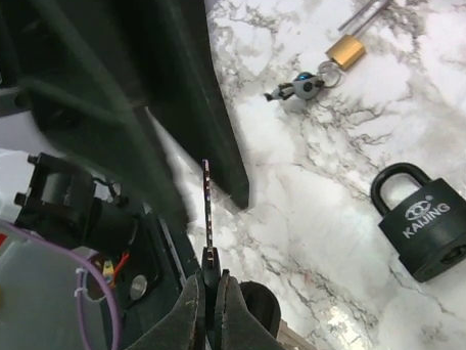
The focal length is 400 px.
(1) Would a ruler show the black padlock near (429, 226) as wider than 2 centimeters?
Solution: Yes.
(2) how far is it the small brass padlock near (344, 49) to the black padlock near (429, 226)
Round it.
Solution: 21 centimeters.
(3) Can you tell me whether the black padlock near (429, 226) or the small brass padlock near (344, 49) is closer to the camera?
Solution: The black padlock.
